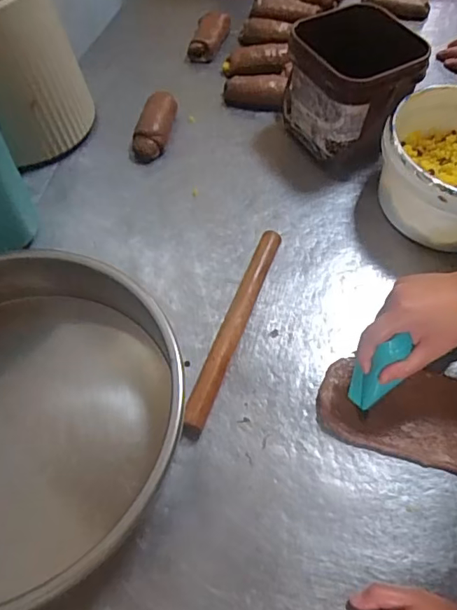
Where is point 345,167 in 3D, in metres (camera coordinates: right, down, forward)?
(0.167, -0.194, 0.685)

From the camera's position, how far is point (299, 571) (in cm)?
44.5

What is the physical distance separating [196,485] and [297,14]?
794 mm

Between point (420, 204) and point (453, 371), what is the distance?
200mm

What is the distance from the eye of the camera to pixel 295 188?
0.677 meters

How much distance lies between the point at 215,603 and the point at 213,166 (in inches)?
20.58

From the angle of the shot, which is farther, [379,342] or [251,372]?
[251,372]

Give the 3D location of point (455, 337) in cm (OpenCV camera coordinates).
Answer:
(20.8, 3.0, 43.5)

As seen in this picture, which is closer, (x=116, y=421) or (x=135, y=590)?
(x=135, y=590)

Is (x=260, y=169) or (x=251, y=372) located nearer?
(x=251, y=372)

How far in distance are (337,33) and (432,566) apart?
0.608 m

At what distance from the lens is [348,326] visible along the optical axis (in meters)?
0.840

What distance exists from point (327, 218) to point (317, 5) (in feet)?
1.568

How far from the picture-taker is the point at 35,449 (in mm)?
621

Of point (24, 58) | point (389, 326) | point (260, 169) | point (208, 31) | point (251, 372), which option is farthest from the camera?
point (208, 31)

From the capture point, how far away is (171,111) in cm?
73.0

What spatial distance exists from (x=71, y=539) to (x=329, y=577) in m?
0.320

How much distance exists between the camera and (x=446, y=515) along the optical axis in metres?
0.459

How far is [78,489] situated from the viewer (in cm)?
62.9

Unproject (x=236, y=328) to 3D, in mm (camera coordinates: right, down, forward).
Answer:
(10, 24, 542)

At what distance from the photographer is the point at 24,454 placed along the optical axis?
0.616m

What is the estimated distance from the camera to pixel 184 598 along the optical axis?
0.440 meters

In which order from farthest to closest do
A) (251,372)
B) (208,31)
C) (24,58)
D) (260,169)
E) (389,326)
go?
1. (208,31)
2. (260,169)
3. (24,58)
4. (251,372)
5. (389,326)
